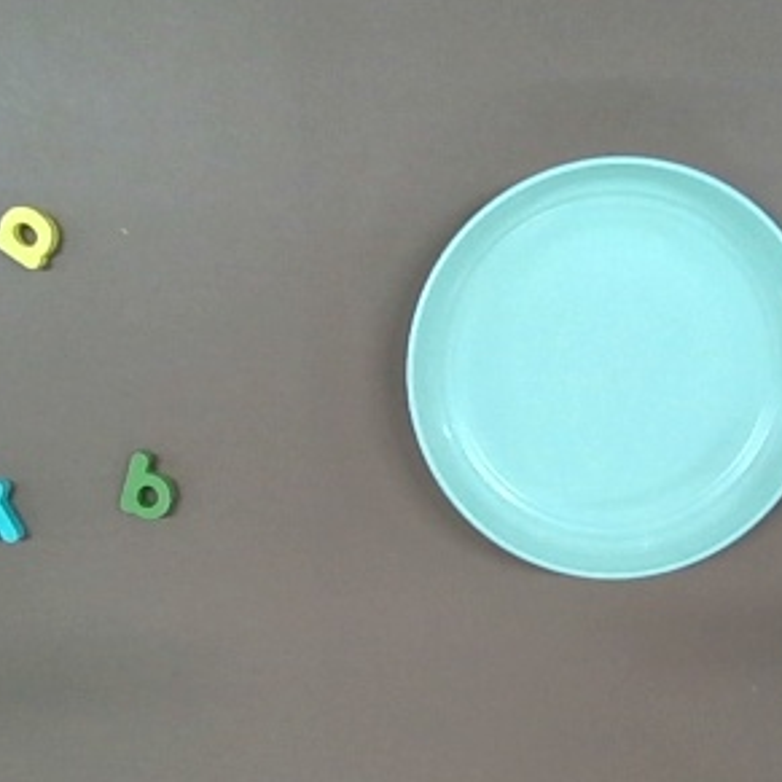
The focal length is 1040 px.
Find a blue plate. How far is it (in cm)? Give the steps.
Pixel: (619, 329)
Endpoints: (618, 157), (618, 576)
Size in pixels = 576 - 157 = 419 px
Actual size ≈ 19.9 cm
Depth = focal length × actual size / size in pixels = 1040 × 19.9 / 419 = 49.4 cm
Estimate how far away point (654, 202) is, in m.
0.48
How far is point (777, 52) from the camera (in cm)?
47.4
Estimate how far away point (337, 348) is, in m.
0.51
